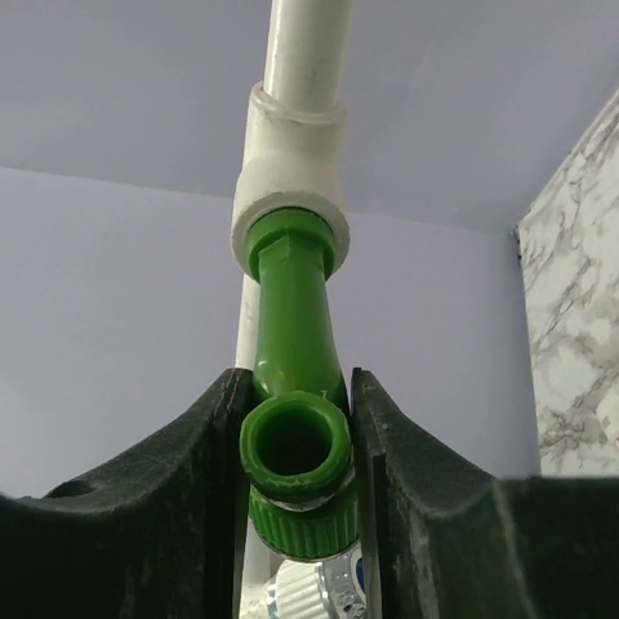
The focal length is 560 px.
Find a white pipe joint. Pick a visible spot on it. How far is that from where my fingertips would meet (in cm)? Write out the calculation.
Where the fingertips would meet: pixel (303, 383), depth ≈ 14.9 cm
White pipe joint: pixel (290, 138), depth ≈ 17.7 cm
Ahead = object depth - fingertip depth = 17.7 - 14.9 = 2.8 cm
Right of the fingertips ≈ -0.5 cm
Down from the fingertips ≈ -7.4 cm
Distance = √(ahead² + right² + down²) = √(2.8² + (-0.5)² + (-7.4)²) = 7.9 cm
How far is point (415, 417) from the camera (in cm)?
79.0
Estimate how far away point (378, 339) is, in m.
0.84
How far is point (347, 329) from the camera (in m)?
0.84
